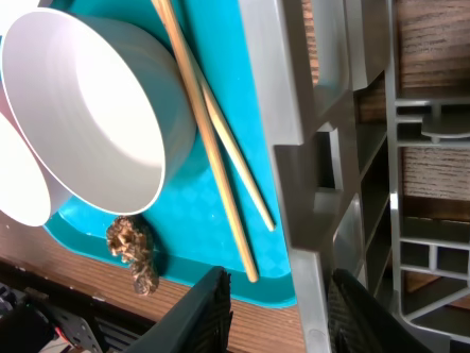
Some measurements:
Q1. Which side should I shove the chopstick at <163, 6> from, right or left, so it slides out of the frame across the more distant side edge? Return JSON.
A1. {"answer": "left"}

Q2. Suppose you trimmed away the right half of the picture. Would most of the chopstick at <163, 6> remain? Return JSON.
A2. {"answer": "yes"}

